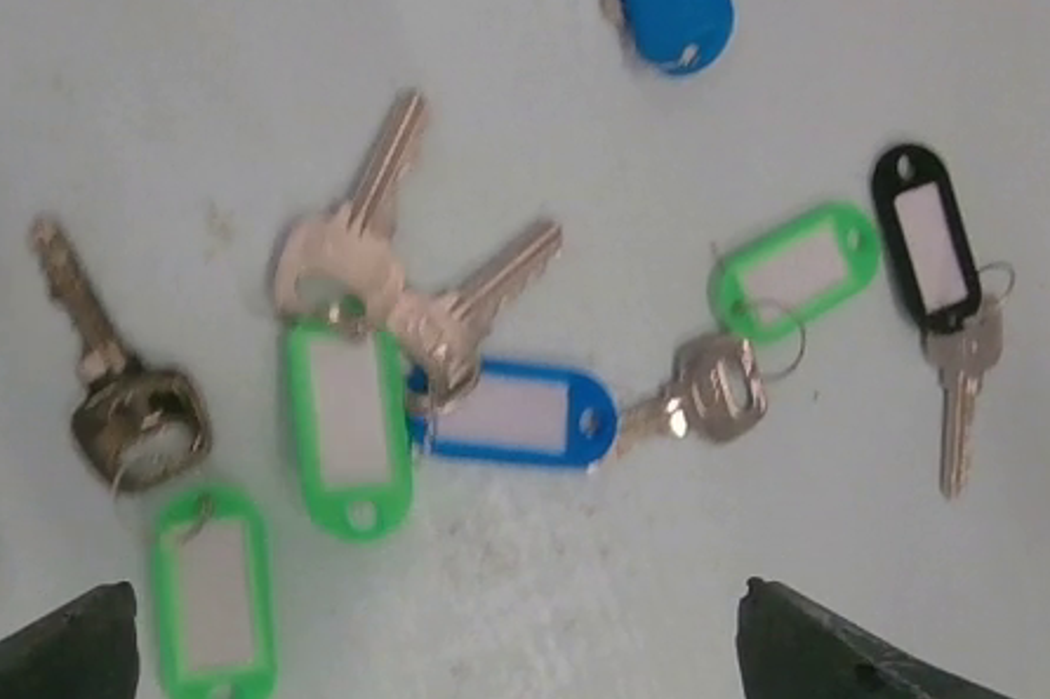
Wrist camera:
Toward which side of the frame must the blue-tagged key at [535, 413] be moved to get to the smooth green plastic key tag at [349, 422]? Say left or right.

left

In this gripper camera view, is the blue-tagged key narrow enough to fit between fingers that open to 5 cm? Yes or no?

Yes

Is the measured width of the smooth green plastic key tag below 1.1 cm? Yes or no?

No

